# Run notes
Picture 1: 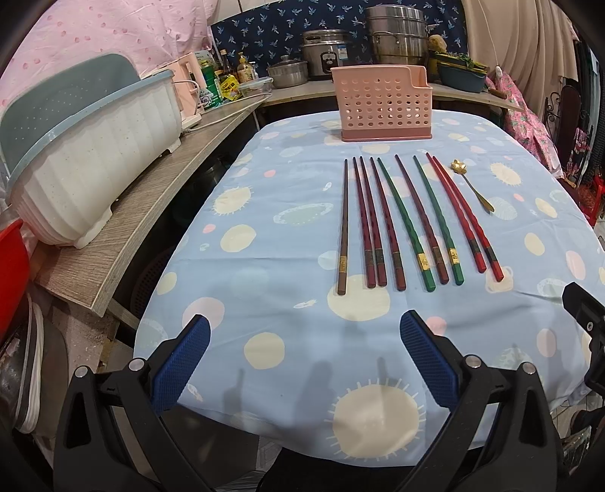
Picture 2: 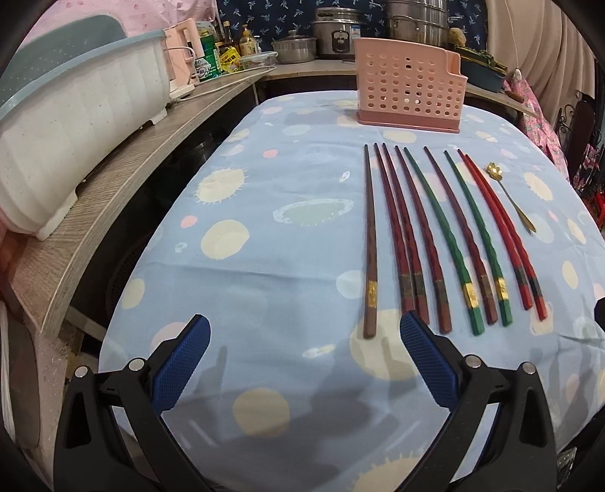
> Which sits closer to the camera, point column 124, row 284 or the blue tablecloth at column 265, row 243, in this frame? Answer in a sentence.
Looking at point column 124, row 284 and the blue tablecloth at column 265, row 243, the camera sits closer to the blue tablecloth at column 265, row 243.
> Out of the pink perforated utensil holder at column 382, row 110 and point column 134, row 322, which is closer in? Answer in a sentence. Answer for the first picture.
Comparing the pink perforated utensil holder at column 382, row 110 and point column 134, row 322, the smaller distance from the camera belongs to point column 134, row 322.
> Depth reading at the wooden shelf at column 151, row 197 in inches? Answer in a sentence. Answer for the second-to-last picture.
The depth of the wooden shelf at column 151, row 197 is 11.2 in.
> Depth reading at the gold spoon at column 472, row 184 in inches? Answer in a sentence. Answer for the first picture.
The distance from the camera to the gold spoon at column 472, row 184 is 10.4 in.
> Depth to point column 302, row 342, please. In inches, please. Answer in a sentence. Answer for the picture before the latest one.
The distance between the lens and point column 302, row 342 is 7.0 in.
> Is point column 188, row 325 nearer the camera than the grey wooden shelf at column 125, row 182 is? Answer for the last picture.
yep
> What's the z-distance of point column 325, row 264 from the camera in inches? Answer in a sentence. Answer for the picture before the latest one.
The picture puts point column 325, row 264 at a depth of 9.0 in.
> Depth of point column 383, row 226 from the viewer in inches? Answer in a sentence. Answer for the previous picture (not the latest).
Point column 383, row 226 is at a depth of 9.7 in.
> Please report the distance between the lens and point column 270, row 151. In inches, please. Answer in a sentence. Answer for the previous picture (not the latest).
The distance from the camera to point column 270, row 151 comes out to 17.4 in.
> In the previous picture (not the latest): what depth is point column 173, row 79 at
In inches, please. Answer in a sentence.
Seen from the camera, point column 173, row 79 lies at a depth of 20.4 in.
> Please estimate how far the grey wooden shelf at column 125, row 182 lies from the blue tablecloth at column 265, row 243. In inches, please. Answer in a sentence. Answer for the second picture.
The real-world distance between the grey wooden shelf at column 125, row 182 and the blue tablecloth at column 265, row 243 is approximately 6.6 in.
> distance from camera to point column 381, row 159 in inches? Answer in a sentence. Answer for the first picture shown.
Point column 381, row 159 sits 13.6 in from the camera.
